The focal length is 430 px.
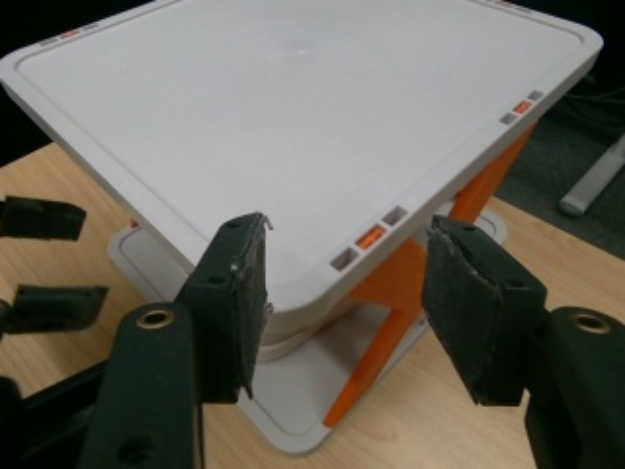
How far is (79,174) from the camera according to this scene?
1.392 ft

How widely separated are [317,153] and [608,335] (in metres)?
0.13

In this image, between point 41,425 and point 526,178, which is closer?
point 41,425

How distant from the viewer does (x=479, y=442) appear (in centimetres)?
25.9

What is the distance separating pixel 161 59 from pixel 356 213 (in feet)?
0.52

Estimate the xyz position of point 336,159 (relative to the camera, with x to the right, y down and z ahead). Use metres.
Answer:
(0.010, -0.031, 0.174)

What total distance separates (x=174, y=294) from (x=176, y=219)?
0.19m

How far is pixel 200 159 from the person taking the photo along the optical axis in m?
0.18

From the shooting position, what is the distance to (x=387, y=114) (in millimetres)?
194

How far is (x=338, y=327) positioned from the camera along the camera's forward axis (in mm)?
301

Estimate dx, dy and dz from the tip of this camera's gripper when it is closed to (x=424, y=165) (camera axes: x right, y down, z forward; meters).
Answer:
(0.036, -0.034, 0.057)

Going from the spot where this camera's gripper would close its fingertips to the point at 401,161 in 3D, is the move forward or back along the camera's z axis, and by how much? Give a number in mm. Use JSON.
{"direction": "forward", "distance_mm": 59}

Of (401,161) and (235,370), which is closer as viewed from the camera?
(235,370)

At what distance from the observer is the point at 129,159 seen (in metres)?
0.18

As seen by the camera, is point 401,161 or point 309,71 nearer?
point 401,161

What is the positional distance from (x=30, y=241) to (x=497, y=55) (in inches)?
15.33

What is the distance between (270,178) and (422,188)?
5.8cm

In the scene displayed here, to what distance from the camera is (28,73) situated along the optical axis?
0.23 m

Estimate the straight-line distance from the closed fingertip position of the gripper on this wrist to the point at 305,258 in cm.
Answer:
3.0

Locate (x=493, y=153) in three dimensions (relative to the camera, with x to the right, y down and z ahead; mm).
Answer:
(78, -35, 182)

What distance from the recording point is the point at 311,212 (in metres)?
0.15

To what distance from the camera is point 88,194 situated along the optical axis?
0.41 metres

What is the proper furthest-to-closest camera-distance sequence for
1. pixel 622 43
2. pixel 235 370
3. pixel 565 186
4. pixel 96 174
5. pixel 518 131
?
pixel 622 43 → pixel 565 186 → pixel 518 131 → pixel 96 174 → pixel 235 370

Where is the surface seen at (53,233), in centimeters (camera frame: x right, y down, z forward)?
(-15.2, -0.1, 24.7)

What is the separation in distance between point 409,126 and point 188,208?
10.1 cm

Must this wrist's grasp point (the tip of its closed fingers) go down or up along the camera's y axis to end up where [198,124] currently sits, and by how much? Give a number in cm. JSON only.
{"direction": "up", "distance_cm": 5.7}

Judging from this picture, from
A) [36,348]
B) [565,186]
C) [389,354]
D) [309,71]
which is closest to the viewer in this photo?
[309,71]
